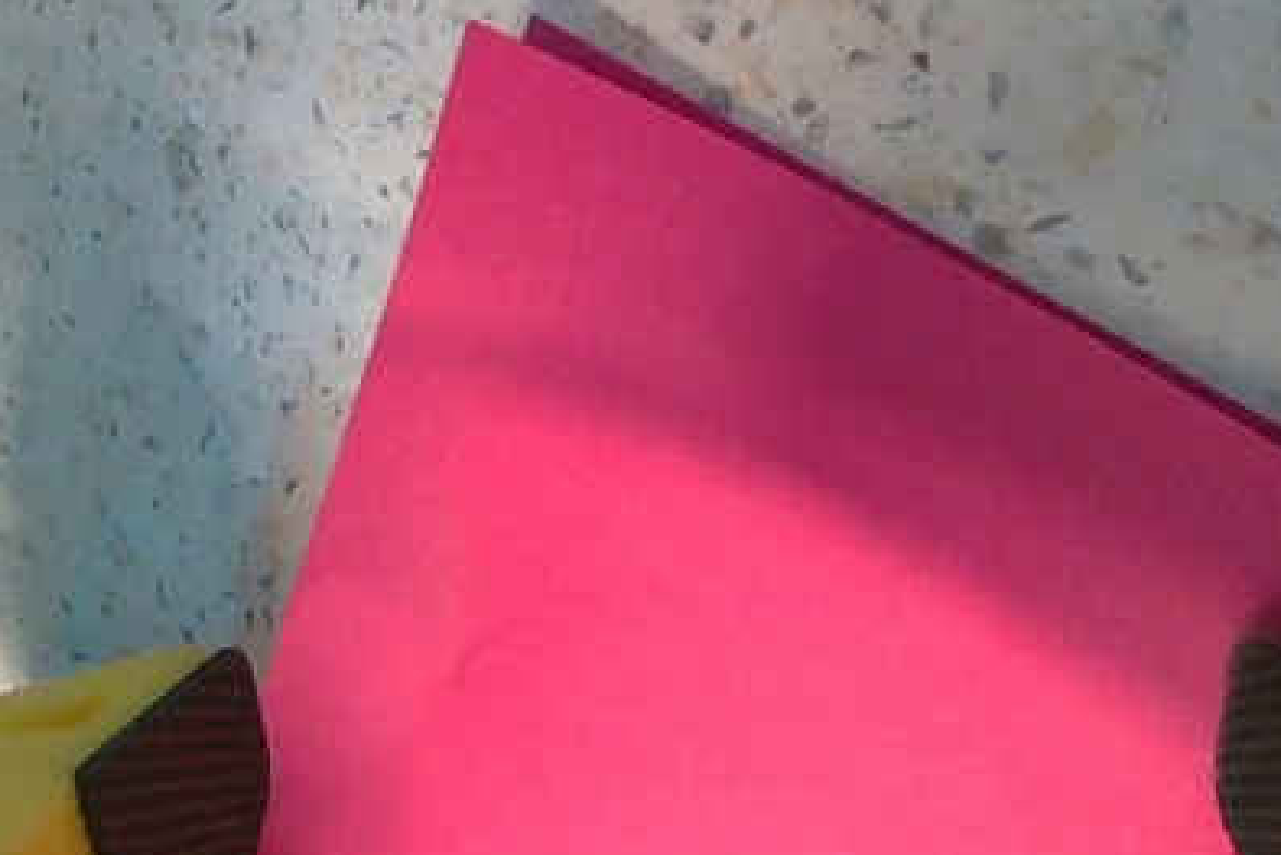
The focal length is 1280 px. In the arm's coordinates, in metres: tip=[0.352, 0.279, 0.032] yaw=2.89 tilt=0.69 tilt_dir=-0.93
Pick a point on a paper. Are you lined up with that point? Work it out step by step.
Paper: pixel (772, 603)
Going straight down, the gripper lands at: (883, 625)
Offset right in the image ≈ -0.011 m
Offset up in the image ≈ 0.000 m
Image right, in the arm's axes = (cos(yaw), sin(yaw)) = (cos(2.89), sin(2.89)) = (-0.969, 0.249)
Image up, in the arm's axes = (-sin(yaw), cos(yaw)) = (-0.249, -0.969)
Move = offset right × image right + offset up × image up = -0.011 × (-0.969, 0.249) + 0.000 × (-0.249, -0.969) = (0.011, -0.003) m
Target = tip + move = (0.352, 0.279) + (0.011, -0.003) = (0.363, 0.276) m
Distance to move = √(0.011² + (-0.003)²) = 0.011 m
Lined up (within 0.02 m)? 0.011 < 0.02, so yes
